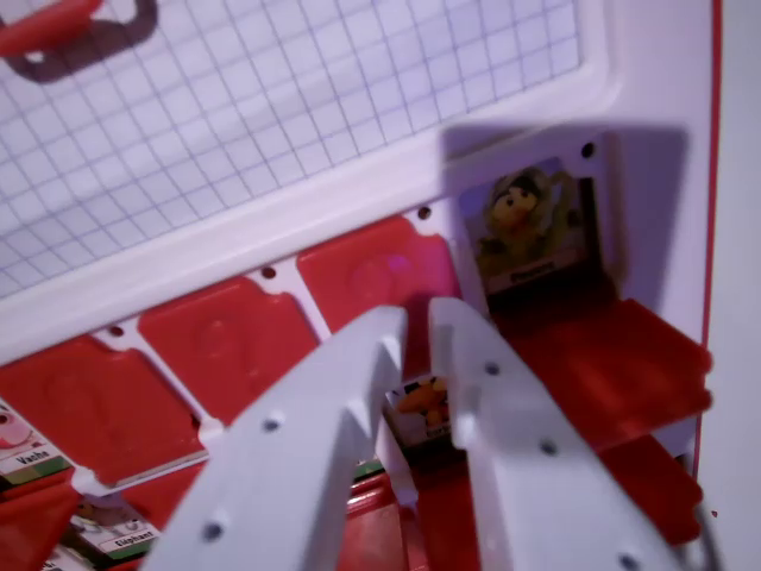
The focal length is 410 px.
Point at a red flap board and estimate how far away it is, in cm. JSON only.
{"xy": [231, 338], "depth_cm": 7.9}
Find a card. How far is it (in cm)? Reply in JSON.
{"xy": [524, 217], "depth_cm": 8.4}
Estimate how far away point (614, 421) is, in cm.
6.1
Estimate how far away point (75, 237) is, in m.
0.069
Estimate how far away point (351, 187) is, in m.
0.070
